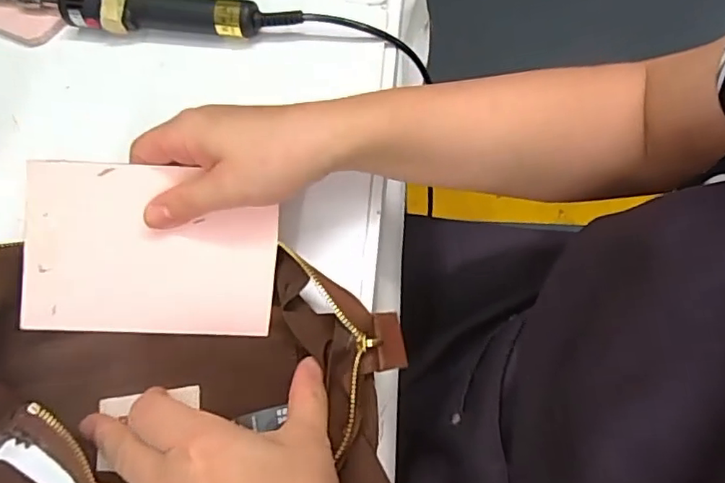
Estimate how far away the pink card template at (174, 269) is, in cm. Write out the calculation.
Edges: (24, 248), (278, 248)
Actual size ~ 15.5 cm
Size in pixels = 278 - 24 = 254 px
Focal length ~ 570 px
Distance = focal length * actual size / size in pixels = 570 * 15.5 / 254 = 34.8 cm
